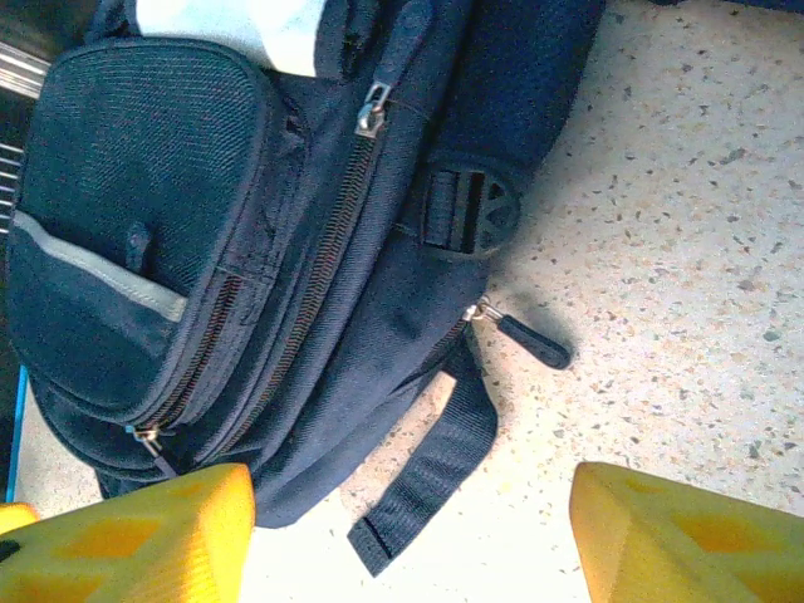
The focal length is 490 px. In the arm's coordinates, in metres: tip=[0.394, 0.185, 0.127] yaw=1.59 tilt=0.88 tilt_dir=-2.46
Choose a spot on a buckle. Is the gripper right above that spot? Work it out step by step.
Buckle: at (471, 210)
Where the gripper would land: (595, 445)
Error right in the image ≈ -0.015 m
Error up in the image ≈ 0.077 m
Image right, in the arm's axes = (cos(yaw), sin(yaw)) = (cos(1.59), sin(1.59)) = (-0.019, 1.000)
Image up, in the arm's axes = (-sin(yaw), cos(yaw)) = (-1.000, -0.019)
Move = error right × image right + error up × image up = -0.015 × (-0.019, 1.000) + 0.077 × (-1.000, -0.019) = (-0.077, -0.016) m
Goal = tip + move = (0.394, 0.185) + (-0.077, -0.016) = (0.317, 0.169) m
Distance to move = √((-0.077)² + (-0.016)²) = 0.079 m
Lined up (within 0.02 m)? 0.079 ≥ 0.02, so no
